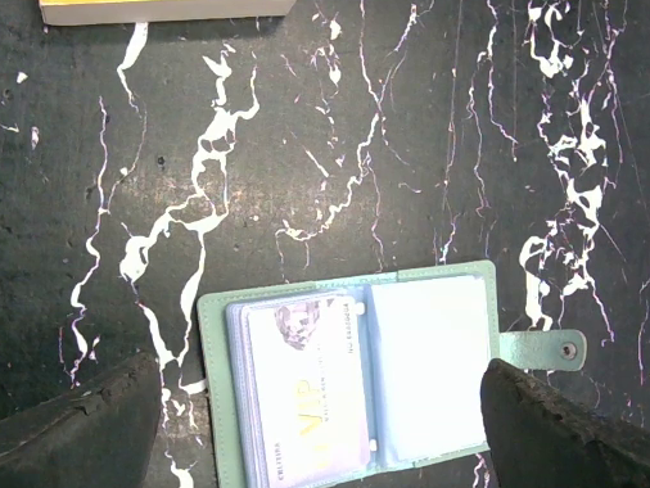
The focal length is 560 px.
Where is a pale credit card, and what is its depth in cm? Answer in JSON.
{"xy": [305, 338], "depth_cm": 26.0}
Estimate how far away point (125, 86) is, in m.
0.24
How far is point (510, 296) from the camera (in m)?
0.32
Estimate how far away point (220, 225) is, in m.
0.26
